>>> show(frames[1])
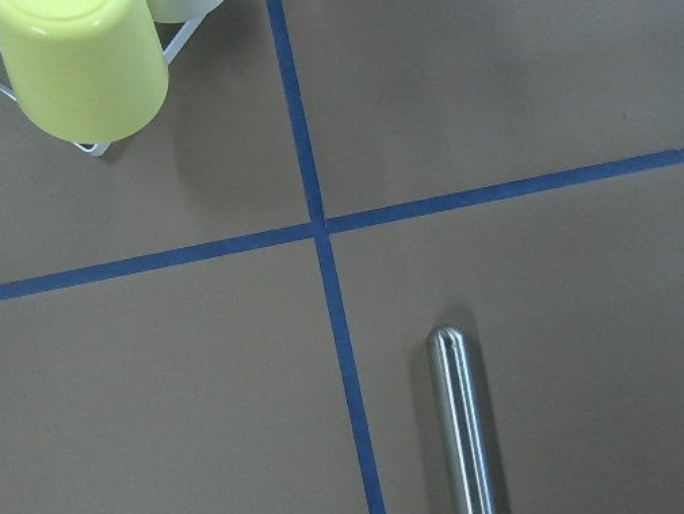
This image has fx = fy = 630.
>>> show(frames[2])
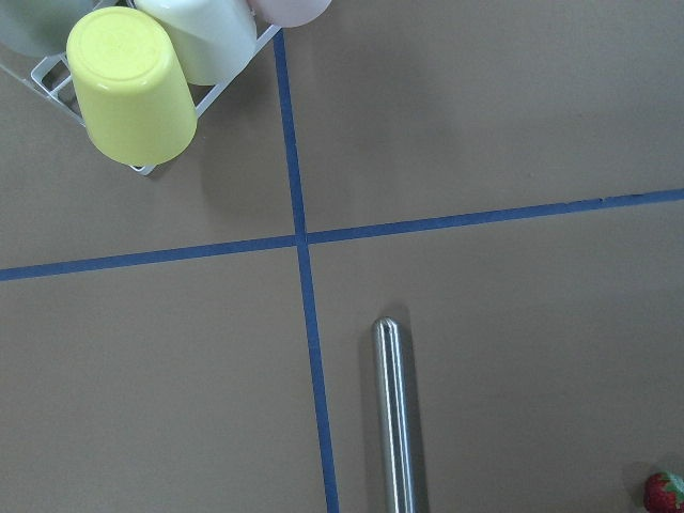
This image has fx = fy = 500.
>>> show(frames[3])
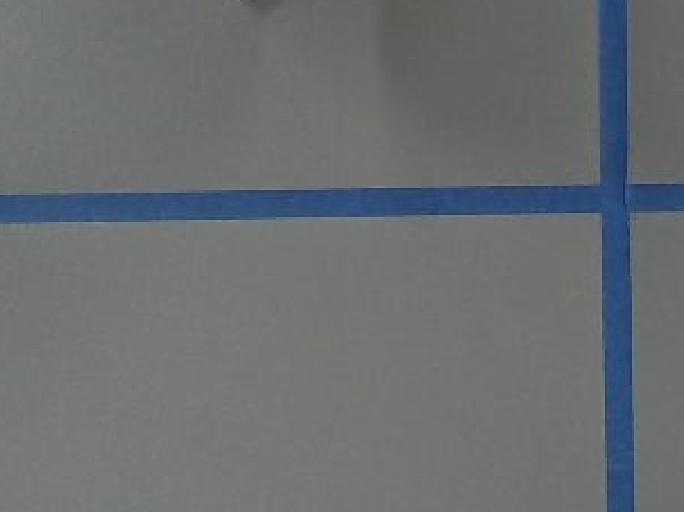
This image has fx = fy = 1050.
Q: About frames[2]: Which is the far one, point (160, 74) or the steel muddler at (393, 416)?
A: the steel muddler at (393, 416)
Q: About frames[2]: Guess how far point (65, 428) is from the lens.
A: around 16.3 in
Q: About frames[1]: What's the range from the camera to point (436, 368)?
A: around 14.9 in
